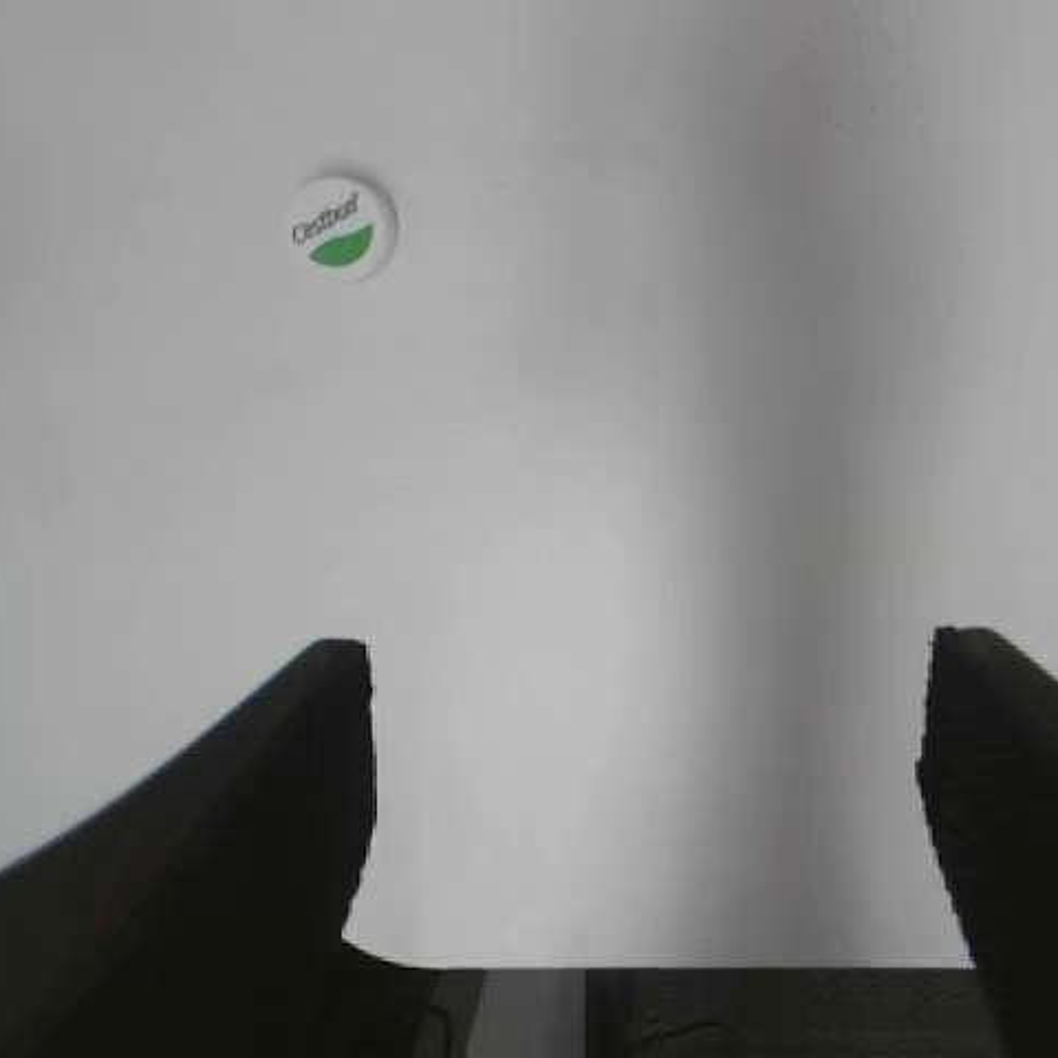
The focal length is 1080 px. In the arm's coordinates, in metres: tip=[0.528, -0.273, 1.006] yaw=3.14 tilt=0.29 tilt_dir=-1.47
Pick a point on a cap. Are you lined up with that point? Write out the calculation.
Cap: pixel (344, 228)
Spot straight below the gripper: (661, 472)
Gap right in the image ≈ -0.094 m
Gap up in the image ≈ 0.074 m
Image right, in the arm's axes = (cos(yaw), sin(yaw)) = (cos(3.14), sin(3.14)) = (-1.000, 0.002)
Image up, in the arm's axes = (-sin(yaw), cos(yaw)) = (-0.002, -1.000)
Move = gap right × image right + gap up × image up = -0.094 × (-1.000, 0.002) + 0.074 × (-0.002, -1.000) = (0.094, -0.074) m
Goal = tip + move = (0.528, -0.273) + (0.094, -0.074) = (0.622, -0.347) m
Length of the move = √(0.094² + (-0.074)²) = 0.120 m
Lined up (within 0.02 m)? 0.120 ≥ 0.02, so no
